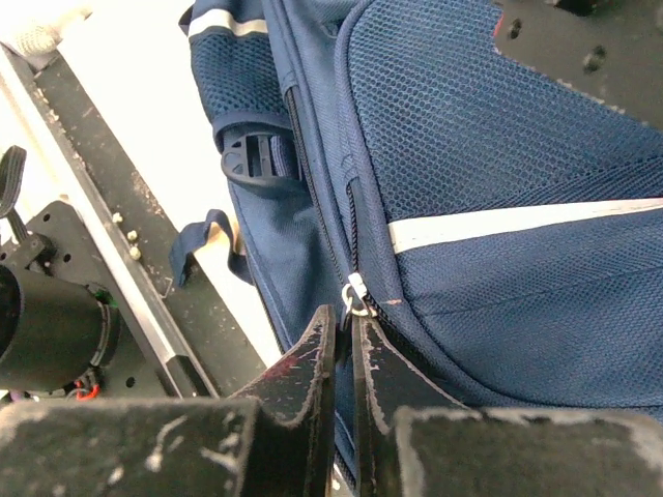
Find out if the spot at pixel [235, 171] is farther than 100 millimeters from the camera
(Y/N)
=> Y
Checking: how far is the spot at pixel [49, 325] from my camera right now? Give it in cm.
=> I'd estimate 23.7 centimeters.
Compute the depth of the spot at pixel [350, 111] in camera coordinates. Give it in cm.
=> 13.8 centimeters.
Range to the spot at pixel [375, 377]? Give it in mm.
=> Roughly 87 millimeters.
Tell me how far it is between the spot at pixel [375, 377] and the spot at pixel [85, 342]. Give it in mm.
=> About 226 millimeters, straight-line.
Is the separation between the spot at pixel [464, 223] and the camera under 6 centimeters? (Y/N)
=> N
